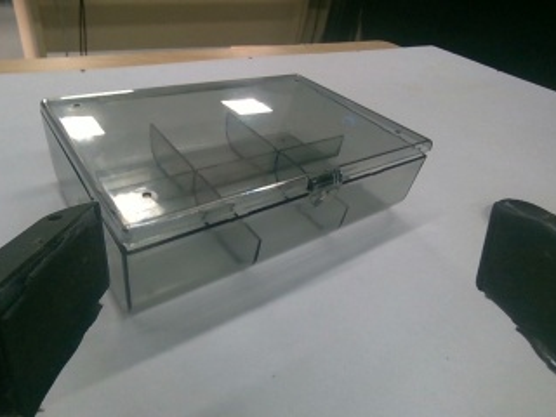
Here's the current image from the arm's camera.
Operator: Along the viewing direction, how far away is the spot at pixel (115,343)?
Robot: 145mm
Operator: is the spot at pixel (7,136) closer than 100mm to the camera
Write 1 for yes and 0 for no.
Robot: 0
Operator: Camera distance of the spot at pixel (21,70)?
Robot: 372mm
